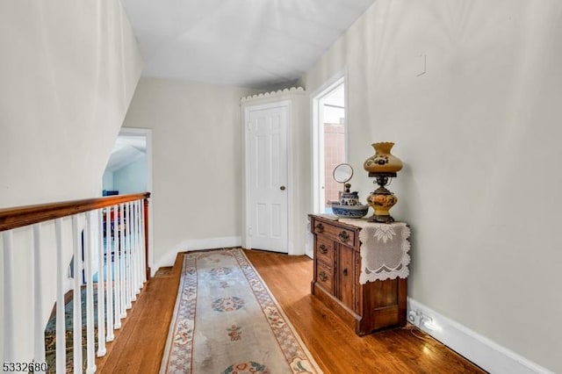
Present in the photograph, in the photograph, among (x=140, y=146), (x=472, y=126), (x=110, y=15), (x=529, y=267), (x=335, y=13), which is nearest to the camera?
(x=529, y=267)

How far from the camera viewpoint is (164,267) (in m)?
3.77

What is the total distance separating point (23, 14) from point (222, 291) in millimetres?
2149

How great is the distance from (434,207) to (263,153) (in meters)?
2.43

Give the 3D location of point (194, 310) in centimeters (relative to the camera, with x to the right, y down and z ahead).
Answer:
(-67, 95, 205)

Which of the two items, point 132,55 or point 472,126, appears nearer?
point 472,126

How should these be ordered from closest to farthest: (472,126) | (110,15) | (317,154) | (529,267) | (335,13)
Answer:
(529,267) < (472,126) < (110,15) < (335,13) < (317,154)

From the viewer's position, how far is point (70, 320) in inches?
91.4

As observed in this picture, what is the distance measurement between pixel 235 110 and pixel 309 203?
1837mm

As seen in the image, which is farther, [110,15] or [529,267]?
[110,15]

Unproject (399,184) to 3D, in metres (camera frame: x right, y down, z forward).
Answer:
(0.90, -0.02, 2.01)

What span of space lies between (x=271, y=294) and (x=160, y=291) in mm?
990

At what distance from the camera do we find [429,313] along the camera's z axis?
1.74m

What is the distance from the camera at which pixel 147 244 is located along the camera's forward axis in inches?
103

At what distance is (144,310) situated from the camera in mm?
2014

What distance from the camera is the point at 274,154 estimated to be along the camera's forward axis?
3658 mm

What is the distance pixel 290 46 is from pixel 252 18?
609mm

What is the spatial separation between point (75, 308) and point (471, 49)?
2364 mm

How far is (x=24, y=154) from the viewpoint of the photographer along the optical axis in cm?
105

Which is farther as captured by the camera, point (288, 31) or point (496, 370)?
point (288, 31)

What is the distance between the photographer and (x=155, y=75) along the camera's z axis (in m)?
3.64

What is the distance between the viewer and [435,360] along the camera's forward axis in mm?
1486

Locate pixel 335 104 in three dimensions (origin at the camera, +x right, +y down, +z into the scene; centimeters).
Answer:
(79, -120, 384)
